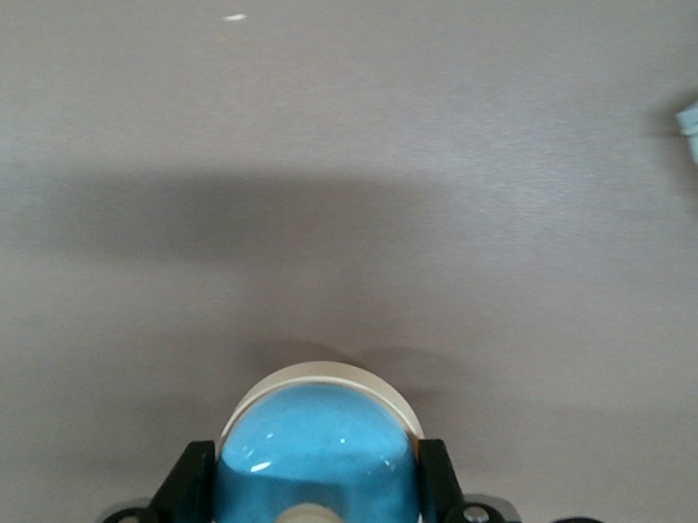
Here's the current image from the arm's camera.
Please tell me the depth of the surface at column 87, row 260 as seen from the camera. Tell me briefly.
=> Somewhere near 19.2 cm.
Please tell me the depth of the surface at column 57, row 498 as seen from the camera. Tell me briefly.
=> Somewhere near 20.4 cm.
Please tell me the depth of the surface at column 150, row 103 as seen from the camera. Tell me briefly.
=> Somewhere near 18.5 cm.
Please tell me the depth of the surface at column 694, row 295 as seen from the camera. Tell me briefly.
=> Somewhere near 18.2 cm.
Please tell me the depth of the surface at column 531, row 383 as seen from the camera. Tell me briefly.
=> Somewhere near 18.9 cm.
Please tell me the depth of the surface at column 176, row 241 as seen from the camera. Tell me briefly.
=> Somewhere near 19.0 cm.
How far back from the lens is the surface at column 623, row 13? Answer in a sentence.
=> The depth is 17.3 cm.
